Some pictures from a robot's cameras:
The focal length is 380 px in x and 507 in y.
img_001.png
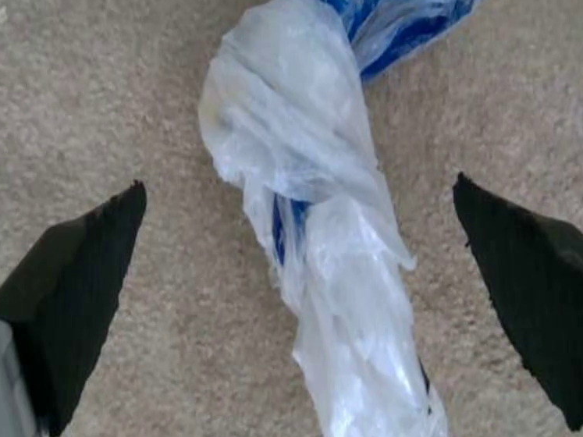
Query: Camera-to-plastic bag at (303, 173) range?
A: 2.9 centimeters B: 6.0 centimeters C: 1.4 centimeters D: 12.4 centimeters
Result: D
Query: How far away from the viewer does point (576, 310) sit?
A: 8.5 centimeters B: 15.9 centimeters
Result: A
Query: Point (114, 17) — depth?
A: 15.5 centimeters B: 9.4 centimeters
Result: A
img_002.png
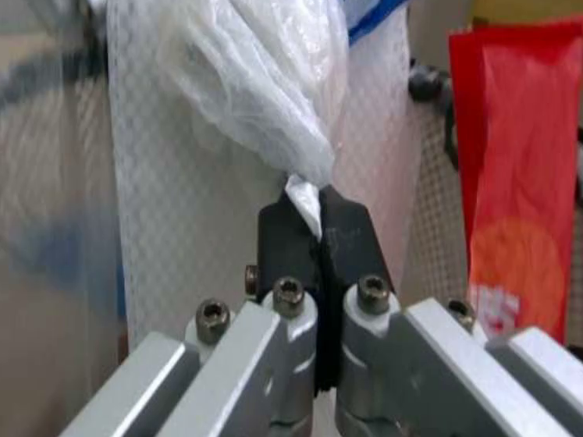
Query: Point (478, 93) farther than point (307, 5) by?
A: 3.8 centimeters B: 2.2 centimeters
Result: B
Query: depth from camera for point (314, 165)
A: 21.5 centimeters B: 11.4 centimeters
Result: B
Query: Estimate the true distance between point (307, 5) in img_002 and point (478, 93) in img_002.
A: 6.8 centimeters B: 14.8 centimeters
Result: A
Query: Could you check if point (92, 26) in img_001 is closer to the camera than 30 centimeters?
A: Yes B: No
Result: A
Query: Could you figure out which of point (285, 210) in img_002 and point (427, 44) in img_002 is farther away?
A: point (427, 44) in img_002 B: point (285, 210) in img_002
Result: A
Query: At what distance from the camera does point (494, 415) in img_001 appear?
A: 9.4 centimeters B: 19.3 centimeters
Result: B
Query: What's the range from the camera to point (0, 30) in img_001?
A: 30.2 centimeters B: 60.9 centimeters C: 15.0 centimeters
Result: C
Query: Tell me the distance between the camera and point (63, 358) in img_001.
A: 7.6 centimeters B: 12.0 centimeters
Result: A
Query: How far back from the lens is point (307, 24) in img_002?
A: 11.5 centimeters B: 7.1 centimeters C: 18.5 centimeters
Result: A
